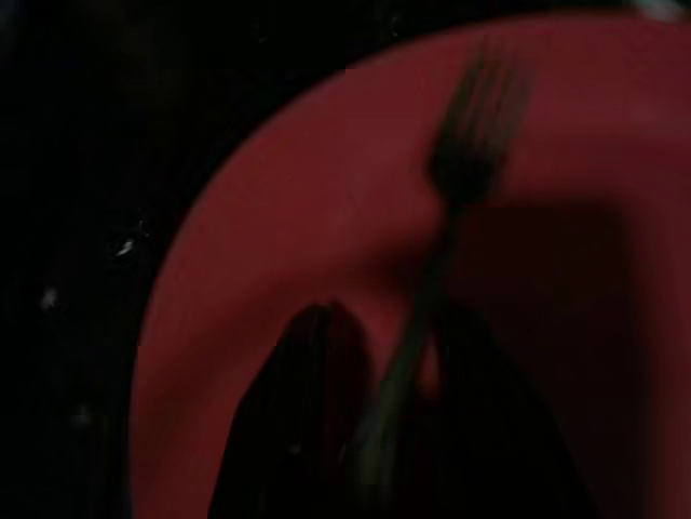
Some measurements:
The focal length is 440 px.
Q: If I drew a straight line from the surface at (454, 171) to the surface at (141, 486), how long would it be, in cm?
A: 10.9
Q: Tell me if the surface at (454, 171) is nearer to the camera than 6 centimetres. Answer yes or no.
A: no
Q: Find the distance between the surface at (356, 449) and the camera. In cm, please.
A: 9.2
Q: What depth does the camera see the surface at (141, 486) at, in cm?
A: 10.3
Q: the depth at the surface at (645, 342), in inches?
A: 3.7
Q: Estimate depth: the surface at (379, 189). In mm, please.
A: 120
